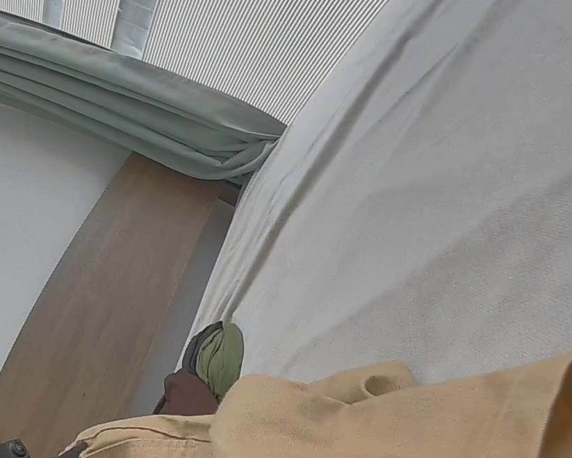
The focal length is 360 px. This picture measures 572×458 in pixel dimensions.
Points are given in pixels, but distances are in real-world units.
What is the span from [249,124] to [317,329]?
1.122 metres

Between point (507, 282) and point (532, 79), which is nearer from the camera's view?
point (507, 282)

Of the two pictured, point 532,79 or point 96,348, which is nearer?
point 532,79

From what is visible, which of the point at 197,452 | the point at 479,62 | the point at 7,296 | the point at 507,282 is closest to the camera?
the point at 507,282

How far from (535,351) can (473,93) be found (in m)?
0.239

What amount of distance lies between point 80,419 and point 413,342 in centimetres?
97.6

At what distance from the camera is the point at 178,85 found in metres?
1.265

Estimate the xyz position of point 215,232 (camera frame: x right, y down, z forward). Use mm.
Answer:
(-263, 9, 1361)

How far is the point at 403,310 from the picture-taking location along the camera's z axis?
237 mm

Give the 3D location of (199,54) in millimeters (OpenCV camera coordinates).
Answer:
(-293, -618, 1243)

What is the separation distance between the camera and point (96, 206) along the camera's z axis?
3.985ft

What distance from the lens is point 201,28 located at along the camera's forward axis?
1.176 metres

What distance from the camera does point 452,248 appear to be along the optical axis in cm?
22.5

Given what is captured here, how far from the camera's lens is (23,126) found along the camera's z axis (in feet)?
4.320

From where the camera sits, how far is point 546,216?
0.551 feet

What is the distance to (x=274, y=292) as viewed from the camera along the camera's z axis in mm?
515

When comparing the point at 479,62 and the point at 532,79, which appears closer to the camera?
the point at 532,79

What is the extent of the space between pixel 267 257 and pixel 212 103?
2.798 ft

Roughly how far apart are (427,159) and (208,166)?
3.739ft

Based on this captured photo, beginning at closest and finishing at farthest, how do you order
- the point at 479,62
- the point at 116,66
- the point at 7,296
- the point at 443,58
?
1. the point at 479,62
2. the point at 443,58
3. the point at 7,296
4. the point at 116,66

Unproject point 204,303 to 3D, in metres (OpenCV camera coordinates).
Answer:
(-0.235, 0.205, 1.003)

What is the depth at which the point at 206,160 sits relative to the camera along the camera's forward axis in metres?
1.349

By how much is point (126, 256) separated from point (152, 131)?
0.479 meters
